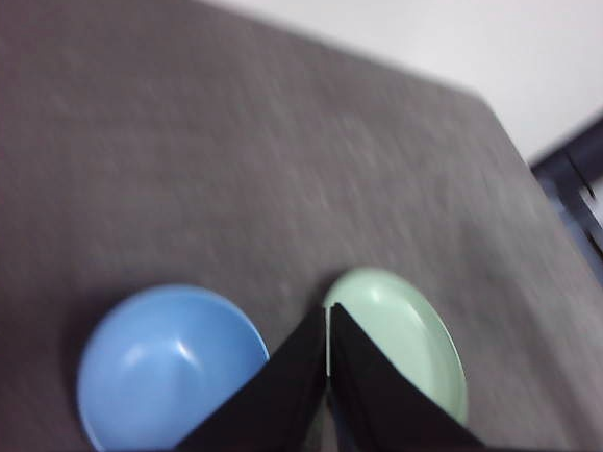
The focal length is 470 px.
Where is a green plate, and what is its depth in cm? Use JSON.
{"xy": [384, 303], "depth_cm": 55.8}
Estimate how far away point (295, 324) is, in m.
0.48
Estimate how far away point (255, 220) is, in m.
0.52
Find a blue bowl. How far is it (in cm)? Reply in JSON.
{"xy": [176, 349], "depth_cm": 38.6}
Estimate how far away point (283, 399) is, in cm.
7.8
